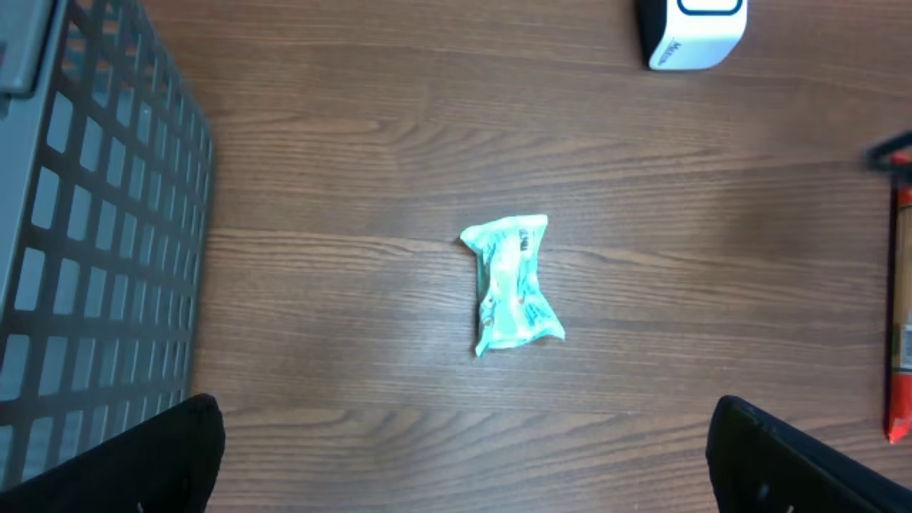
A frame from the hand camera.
### Which lies nearer to the arm's fingertips, the teal packet or the grey basket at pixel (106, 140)?
The grey basket

